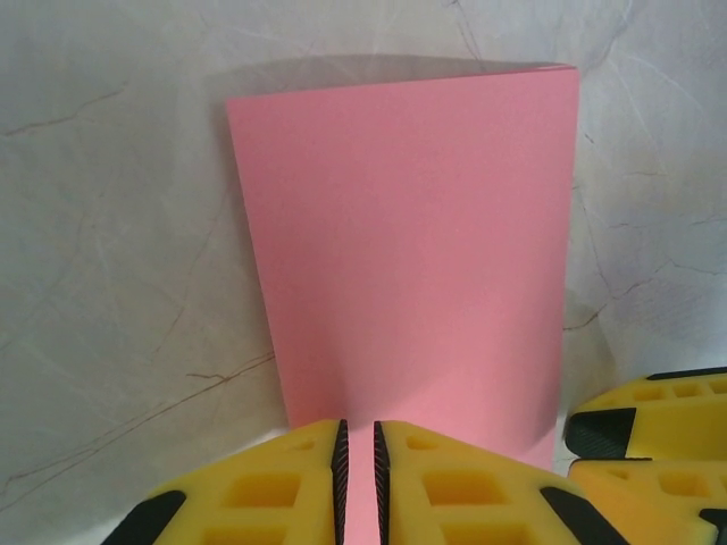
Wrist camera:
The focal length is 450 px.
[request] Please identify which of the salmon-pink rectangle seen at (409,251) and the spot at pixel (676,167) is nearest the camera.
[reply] The salmon-pink rectangle seen at (409,251).
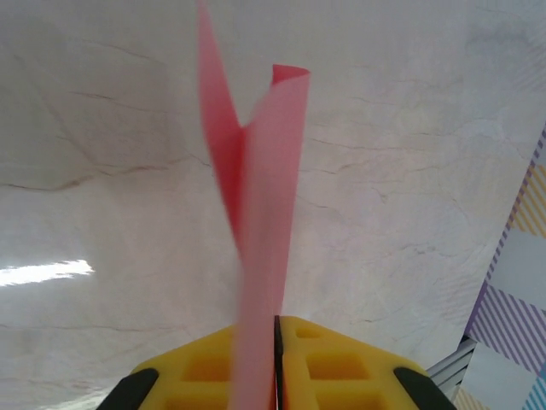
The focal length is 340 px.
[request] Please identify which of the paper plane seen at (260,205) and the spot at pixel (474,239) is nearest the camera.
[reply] The paper plane seen at (260,205).
